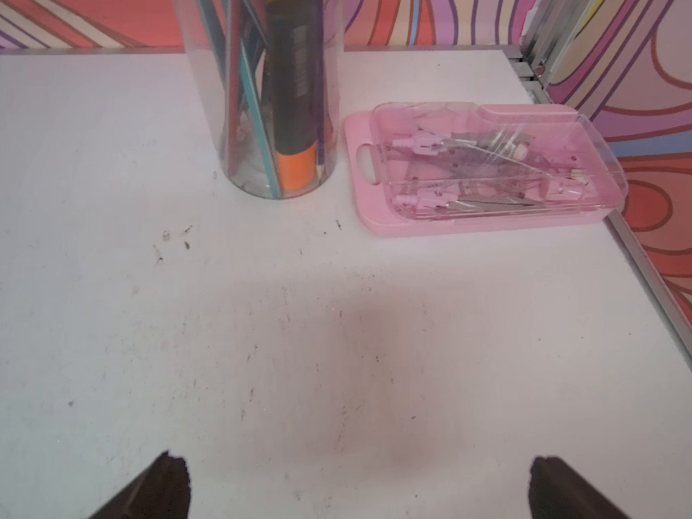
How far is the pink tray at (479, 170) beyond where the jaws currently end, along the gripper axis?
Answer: Around 8.6 in to go.
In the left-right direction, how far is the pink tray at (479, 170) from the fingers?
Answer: Just about 3.3 in to the right.
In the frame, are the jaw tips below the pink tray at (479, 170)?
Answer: Yes.
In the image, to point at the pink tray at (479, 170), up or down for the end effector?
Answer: Up, as the camera sees it.
